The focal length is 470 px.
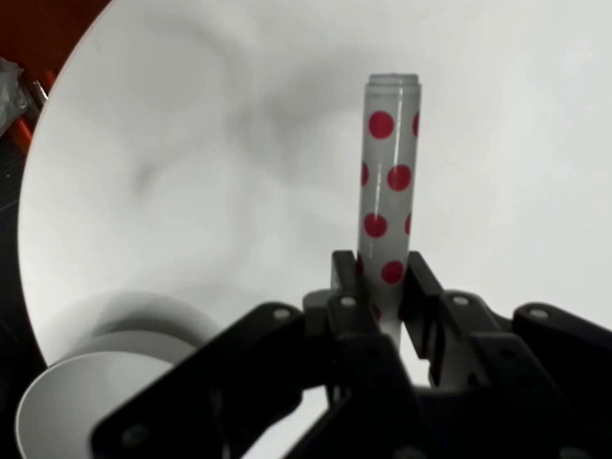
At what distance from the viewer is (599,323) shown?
401 mm

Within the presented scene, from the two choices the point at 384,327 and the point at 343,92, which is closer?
the point at 384,327

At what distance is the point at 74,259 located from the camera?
36.8 centimetres

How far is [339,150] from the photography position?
1.119 ft

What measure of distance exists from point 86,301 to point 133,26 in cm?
22.0

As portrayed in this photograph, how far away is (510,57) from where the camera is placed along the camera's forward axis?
31.9 centimetres

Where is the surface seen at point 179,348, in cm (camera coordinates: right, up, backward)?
(-9.5, -8.9, -34.6)

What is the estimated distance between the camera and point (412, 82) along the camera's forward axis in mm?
131

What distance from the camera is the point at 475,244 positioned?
372mm

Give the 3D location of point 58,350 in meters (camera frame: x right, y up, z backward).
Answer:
(-0.215, -0.106, -0.399)

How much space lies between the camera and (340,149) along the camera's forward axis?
341 millimetres

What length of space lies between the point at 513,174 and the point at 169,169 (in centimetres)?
25.4

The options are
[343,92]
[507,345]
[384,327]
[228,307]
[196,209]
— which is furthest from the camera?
[228,307]

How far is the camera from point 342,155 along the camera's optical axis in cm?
34.2

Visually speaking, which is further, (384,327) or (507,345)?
(384,327)

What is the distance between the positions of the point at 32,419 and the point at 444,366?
352mm

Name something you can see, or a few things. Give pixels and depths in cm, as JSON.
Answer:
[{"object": "marker", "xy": [387, 191], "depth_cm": 13.9}]

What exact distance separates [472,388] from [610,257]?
347 mm
